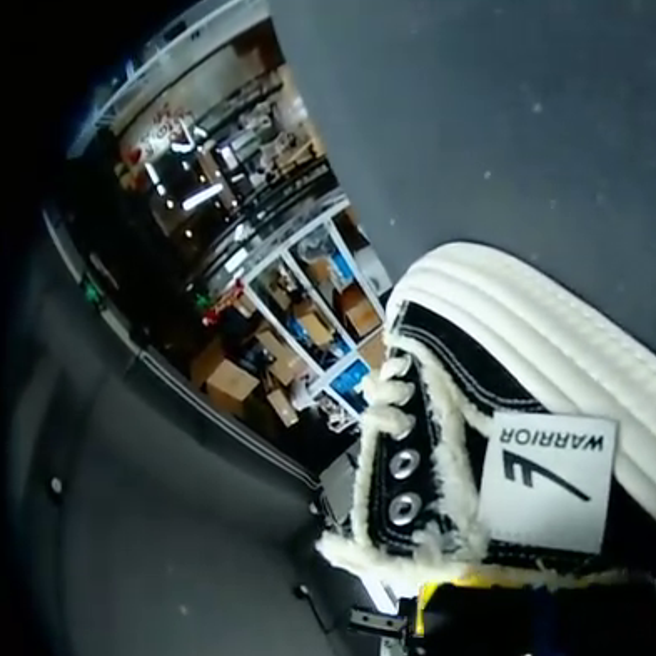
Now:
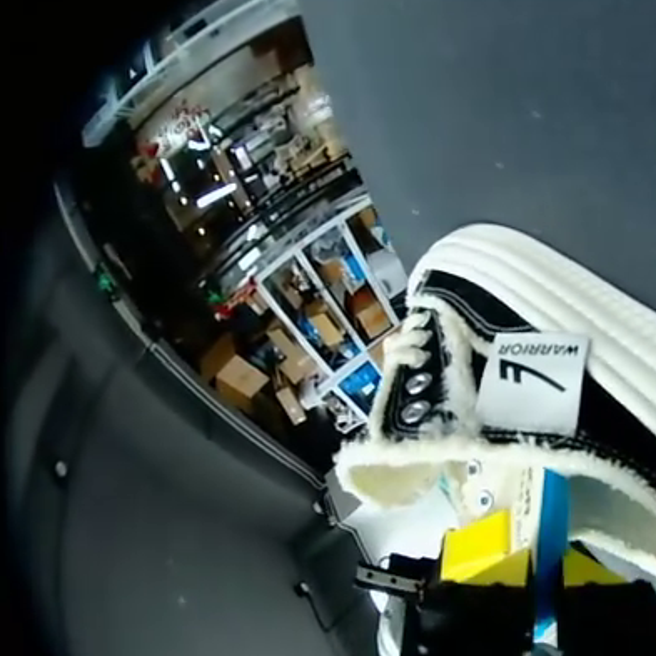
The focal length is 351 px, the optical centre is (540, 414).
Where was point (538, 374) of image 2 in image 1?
[553, 477]
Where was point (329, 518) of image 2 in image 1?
[325, 518]
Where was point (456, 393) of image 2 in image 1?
[452, 488]
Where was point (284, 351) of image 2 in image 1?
[274, 352]
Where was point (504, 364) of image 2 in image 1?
[510, 458]
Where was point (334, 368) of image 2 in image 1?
[325, 367]
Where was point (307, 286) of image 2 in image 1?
[295, 286]
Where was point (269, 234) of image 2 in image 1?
[256, 234]
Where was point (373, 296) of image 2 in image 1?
[361, 293]
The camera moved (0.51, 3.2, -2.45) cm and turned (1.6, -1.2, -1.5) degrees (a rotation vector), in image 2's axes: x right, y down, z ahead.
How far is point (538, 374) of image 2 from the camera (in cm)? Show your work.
Match in image 1: (553, 477)
Lens distortion: small
Without the rotation = (553, 477) rotated by (-1.6, 1.2, 1.5) degrees = (559, 488)
Disparity in y = 488 - 374 = 114 px
Pixels from centre = 488 - 414 = 74 px
Depth = (focal length * move down - pixels from centre * move ahead) / disparity = (351 * 3.2 - 74 * (-2.45)) / 114 = (1123.2 - (-181.3)) / 114 = 1304.5 / 114 = 11.4 cm
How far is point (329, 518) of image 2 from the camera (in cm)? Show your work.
Match in image 1: (325, 518)
Lens distortion: too large to triangulate
Depth by eye ≈ 382.9 cm
